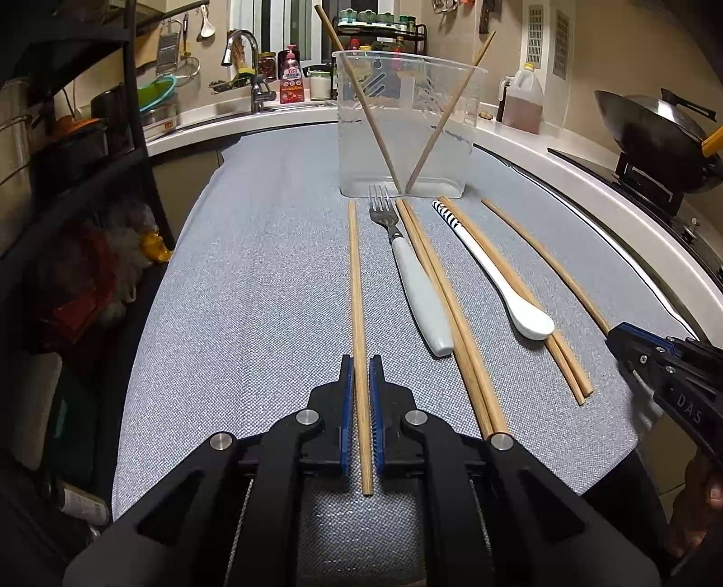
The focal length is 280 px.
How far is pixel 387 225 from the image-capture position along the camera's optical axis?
9.04 inches

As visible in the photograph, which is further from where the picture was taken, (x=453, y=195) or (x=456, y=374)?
(x=453, y=195)

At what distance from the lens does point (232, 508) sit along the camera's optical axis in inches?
1.87

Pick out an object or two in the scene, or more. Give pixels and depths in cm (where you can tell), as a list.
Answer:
- white spoon (497,276): 17.8 cm
- oil jug (524,100): 59.4 cm
- wok (655,131)
- clear plastic holder (407,131)
- white-handled fork (416,285): 16.4 cm
- grey cloth (249,271): 18.3 cm

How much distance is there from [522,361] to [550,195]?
331 millimetres

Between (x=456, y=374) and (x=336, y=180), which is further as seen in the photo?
(x=336, y=180)

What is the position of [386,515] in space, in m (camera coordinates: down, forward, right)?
(0.084, 0.080, 0.009)

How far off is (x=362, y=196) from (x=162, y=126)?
1108 mm

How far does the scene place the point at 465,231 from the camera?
0.221 m

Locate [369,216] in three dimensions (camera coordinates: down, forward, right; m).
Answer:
(-0.069, 0.244, 0.007)

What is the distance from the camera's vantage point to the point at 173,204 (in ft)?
2.190

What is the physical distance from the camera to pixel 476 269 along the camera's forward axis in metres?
0.191

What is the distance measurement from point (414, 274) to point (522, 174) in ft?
1.230

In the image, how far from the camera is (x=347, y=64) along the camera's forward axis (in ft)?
0.599

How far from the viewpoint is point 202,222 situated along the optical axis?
9.56 inches

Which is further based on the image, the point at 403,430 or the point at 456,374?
the point at 456,374

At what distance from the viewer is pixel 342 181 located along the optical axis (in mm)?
272

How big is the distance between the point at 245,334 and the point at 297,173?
0.267 m
